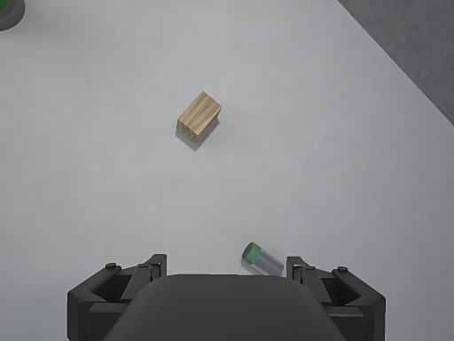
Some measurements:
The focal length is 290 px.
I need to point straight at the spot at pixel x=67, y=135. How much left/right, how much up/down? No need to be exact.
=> About 25 centimeters to the left and 11 centimeters up.
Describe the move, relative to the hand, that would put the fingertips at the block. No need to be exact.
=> Move the gripper 4 centimeters to the left, 13 centimeters up and 30 centimeters forward.
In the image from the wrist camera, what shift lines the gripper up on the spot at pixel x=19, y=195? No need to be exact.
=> 31 centimeters to the left and 1 centimeter up.
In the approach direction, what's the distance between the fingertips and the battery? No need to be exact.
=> 29 centimeters.
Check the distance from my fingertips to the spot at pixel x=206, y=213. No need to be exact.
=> That's about 32 centimeters.
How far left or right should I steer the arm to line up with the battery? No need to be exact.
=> I'd say 5 centimeters to the right.
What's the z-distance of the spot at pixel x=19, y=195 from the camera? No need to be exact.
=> Roughly 42 centimeters from the viewpoint.
